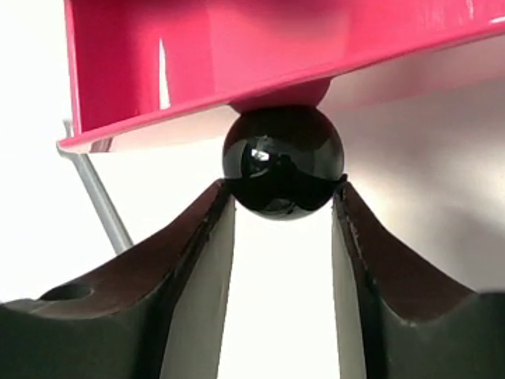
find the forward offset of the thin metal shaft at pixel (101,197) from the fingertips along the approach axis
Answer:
11.6 centimetres.
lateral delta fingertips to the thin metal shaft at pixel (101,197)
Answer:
Left by 13.3 centimetres.
